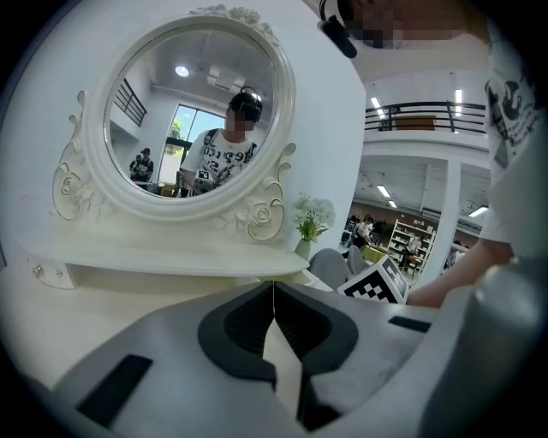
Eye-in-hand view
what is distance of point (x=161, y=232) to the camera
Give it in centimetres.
24.6
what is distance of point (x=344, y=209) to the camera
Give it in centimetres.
72.3
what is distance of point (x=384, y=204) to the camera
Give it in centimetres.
374.3
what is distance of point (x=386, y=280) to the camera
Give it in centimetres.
12.0
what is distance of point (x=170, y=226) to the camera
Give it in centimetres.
25.4
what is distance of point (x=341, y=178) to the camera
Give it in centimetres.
61.5
